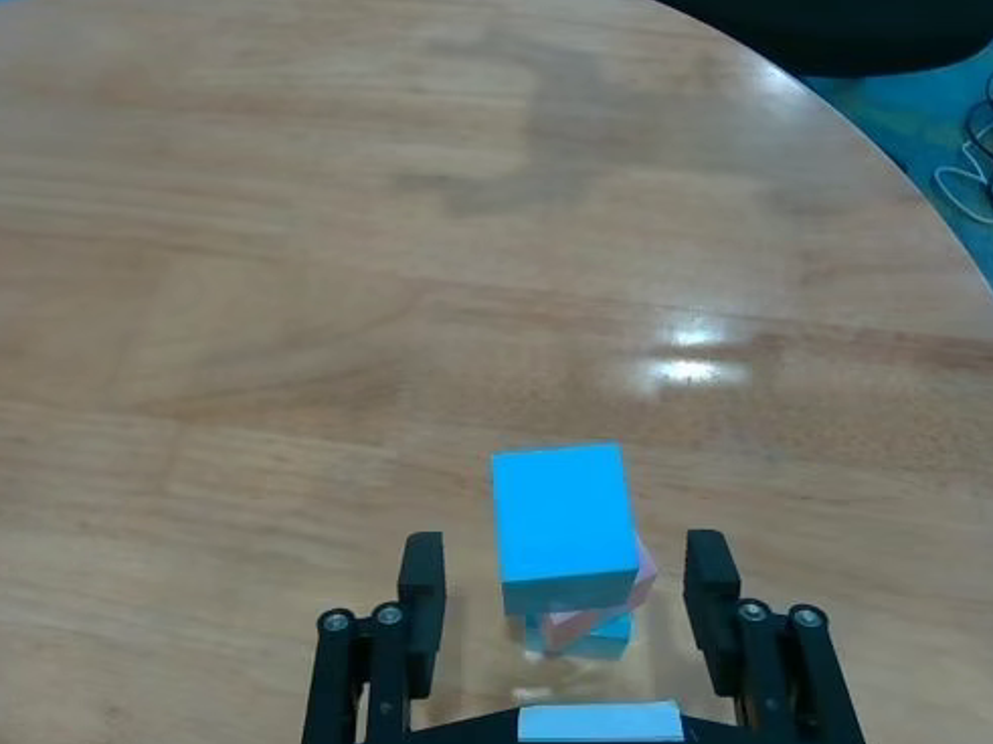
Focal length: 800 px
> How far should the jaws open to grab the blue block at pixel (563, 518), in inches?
The blue block at pixel (563, 518) has a width of 1.1 inches.
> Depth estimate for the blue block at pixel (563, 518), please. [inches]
The estimated depth of the blue block at pixel (563, 518) from the camera is 6.5 inches.
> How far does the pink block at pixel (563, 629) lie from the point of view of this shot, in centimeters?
The z-distance from the camera to the pink block at pixel (563, 629) is 19.9 centimeters.
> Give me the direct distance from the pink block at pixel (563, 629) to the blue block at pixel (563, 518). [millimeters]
The pink block at pixel (563, 629) and the blue block at pixel (563, 518) are 48 millimeters apart.
